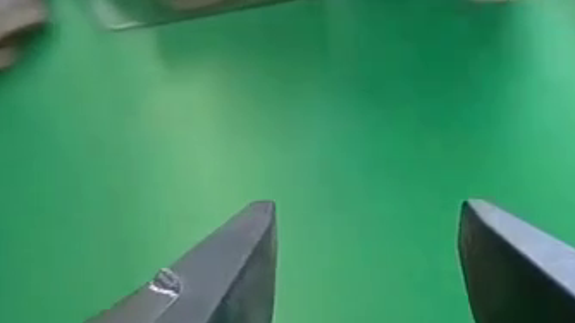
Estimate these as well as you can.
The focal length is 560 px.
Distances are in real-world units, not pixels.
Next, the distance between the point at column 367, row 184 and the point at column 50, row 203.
10.2 inches.
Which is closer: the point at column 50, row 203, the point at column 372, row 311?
The point at column 372, row 311.
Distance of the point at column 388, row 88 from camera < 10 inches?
No.
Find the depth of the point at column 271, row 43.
20.9 inches.
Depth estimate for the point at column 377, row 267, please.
16.6 inches.
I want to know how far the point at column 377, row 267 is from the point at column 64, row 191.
10.4 inches.
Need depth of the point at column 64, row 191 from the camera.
18.8 inches.
